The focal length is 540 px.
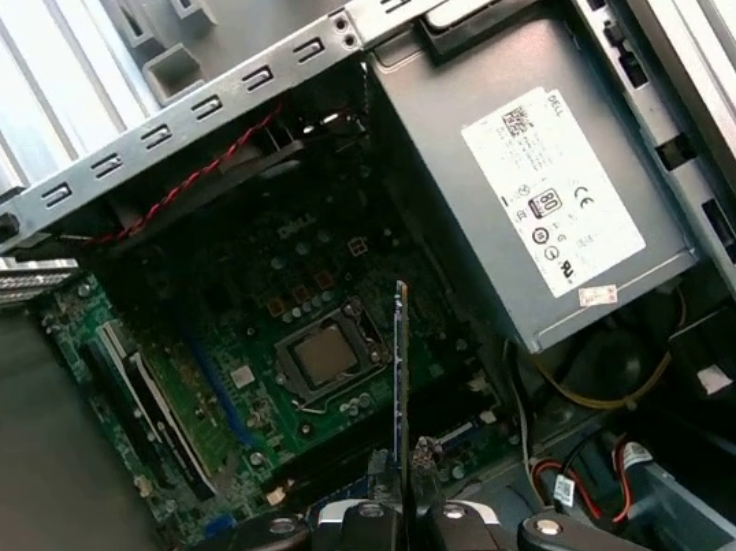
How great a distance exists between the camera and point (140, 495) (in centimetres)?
36.8

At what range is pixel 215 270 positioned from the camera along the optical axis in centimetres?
36.2

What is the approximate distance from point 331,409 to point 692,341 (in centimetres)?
22.1

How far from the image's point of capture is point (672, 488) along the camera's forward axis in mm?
276

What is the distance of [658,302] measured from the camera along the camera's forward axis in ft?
1.06

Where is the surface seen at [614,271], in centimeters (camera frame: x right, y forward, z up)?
(9.9, 21.7, 0.2)

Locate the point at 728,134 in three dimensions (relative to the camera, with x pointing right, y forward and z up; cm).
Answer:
(13.6, 20.1, 5.3)

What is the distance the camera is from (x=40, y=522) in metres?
0.28

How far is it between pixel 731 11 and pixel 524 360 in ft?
0.76

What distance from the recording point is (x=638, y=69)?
0.20 m

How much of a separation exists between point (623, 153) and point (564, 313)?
0.07 m

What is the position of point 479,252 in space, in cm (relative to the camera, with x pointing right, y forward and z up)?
(4.5, 21.8, 0.9)

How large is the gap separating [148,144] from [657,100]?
0.19 meters

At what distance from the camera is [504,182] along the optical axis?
0.711 ft

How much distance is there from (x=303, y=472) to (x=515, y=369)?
156 millimetres

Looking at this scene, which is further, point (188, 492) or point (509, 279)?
point (188, 492)

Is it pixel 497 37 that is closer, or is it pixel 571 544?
pixel 571 544

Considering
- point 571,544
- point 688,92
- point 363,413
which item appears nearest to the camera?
point 571,544

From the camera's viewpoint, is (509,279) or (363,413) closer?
(509,279)

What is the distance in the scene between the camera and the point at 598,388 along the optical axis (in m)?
0.37

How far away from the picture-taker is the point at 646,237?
217 millimetres

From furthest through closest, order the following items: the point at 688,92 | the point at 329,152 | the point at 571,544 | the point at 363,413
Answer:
the point at 363,413 > the point at 329,152 > the point at 688,92 > the point at 571,544

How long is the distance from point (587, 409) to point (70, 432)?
0.34m
